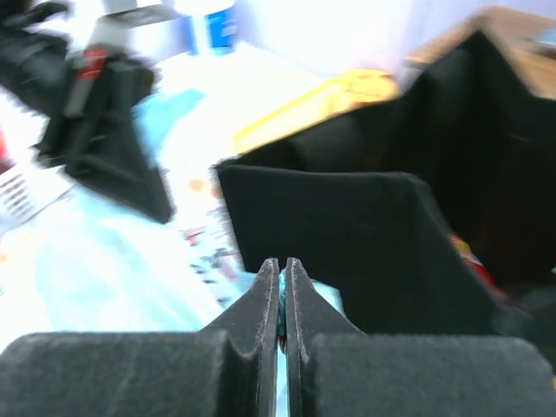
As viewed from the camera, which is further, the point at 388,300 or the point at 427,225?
the point at 388,300

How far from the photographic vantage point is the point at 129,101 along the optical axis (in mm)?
272

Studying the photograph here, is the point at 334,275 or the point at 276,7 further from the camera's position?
the point at 276,7

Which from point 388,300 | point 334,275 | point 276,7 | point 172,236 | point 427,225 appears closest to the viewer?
point 427,225

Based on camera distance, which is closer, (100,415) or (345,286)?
(100,415)

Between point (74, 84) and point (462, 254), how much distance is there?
0.261m

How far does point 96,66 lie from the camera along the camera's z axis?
256mm

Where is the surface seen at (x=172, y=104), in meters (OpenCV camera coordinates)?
(-0.076, -0.075, 0.279)

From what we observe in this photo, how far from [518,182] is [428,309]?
166mm

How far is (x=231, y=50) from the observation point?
885mm

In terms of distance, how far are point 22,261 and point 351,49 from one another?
654mm

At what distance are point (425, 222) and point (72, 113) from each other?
0.241 metres

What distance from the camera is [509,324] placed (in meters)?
0.138

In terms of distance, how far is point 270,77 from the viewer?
32.19 inches

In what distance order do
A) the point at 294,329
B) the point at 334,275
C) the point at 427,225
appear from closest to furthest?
the point at 294,329, the point at 427,225, the point at 334,275

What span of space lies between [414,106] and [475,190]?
0.117 metres

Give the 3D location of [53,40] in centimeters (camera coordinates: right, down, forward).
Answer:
(-16.5, -12.3, 28.6)

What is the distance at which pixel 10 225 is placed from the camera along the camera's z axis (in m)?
0.560

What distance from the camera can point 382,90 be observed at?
670 mm

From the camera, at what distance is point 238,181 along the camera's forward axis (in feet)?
0.708

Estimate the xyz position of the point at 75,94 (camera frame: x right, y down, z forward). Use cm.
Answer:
(-13.8, -7.7, 26.4)

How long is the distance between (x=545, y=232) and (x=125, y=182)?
33.6cm

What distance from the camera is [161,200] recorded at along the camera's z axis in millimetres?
303
